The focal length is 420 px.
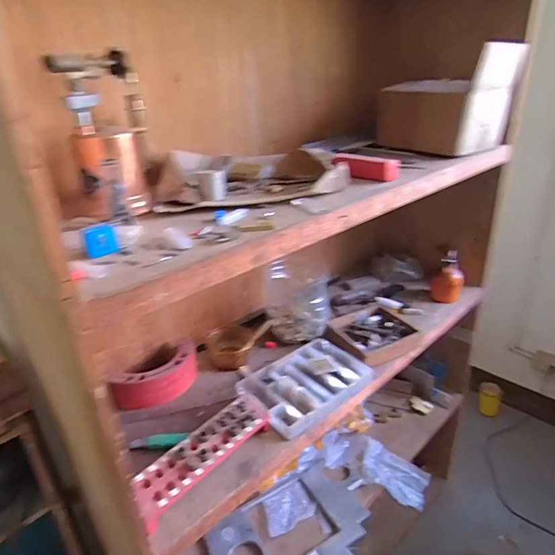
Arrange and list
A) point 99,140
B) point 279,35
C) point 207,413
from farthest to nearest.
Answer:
point 279,35, point 207,413, point 99,140

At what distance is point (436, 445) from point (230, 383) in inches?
44.88

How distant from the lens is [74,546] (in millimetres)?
987

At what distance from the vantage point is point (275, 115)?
1.097 meters

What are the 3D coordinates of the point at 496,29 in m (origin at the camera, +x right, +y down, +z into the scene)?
(0.612, -0.695, 1.165)

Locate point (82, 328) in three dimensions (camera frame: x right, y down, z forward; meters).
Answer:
(-0.214, 0.056, 0.458)

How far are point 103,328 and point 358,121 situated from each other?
1043 mm

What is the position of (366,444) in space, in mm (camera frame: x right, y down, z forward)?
(289, 541, 1349)

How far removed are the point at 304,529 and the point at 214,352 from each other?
0.552 meters

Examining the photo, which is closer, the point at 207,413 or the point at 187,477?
the point at 187,477

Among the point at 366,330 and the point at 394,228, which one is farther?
the point at 394,228

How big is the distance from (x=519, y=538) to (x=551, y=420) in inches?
25.44

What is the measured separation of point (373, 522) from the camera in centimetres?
151.8

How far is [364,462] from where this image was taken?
1.288m

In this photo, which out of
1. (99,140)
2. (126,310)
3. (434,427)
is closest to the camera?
(126,310)

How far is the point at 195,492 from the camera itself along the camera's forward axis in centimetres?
71.6

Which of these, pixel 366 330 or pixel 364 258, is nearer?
pixel 366 330

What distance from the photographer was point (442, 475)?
174.0 cm

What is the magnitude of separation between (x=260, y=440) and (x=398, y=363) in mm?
405

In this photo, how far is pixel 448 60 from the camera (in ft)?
4.613

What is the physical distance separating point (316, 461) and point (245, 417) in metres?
0.602

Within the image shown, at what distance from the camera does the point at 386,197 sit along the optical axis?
31.23 inches

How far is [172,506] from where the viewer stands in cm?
70.6
